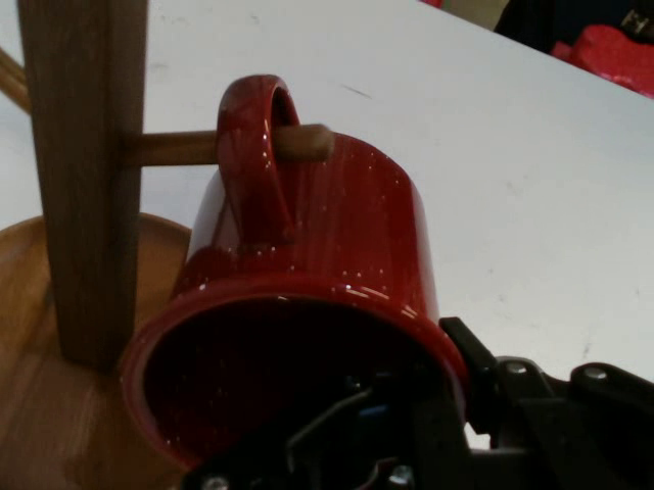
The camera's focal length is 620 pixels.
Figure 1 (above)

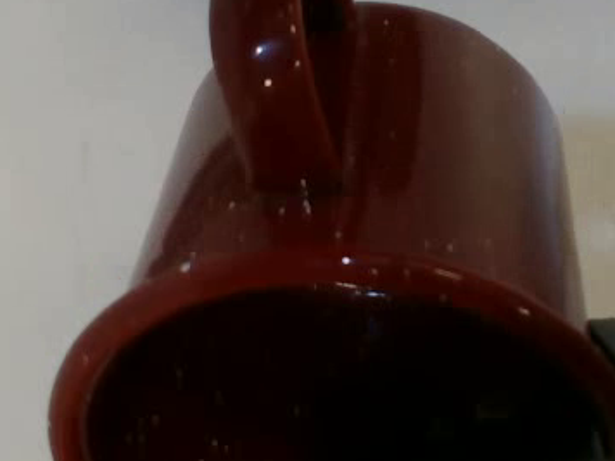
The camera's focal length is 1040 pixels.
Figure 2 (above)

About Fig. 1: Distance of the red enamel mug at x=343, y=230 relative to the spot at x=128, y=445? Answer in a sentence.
I get 16.2cm.
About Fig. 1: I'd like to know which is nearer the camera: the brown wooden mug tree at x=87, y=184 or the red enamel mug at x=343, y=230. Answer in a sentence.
It looks like the red enamel mug is nearer.
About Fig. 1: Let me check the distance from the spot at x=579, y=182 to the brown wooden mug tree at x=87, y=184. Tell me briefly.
About 38.0cm.
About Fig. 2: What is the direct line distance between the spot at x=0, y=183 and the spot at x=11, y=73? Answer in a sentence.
They're about 4.1cm apart.
